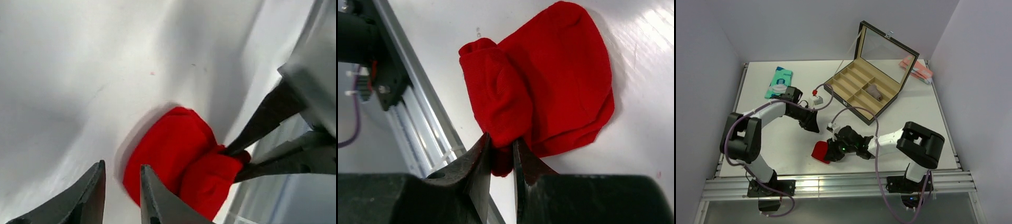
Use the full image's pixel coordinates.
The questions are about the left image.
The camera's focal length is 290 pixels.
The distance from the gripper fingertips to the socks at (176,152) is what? The separation between the fingertips and the socks at (176,152) measures 8.4 cm.
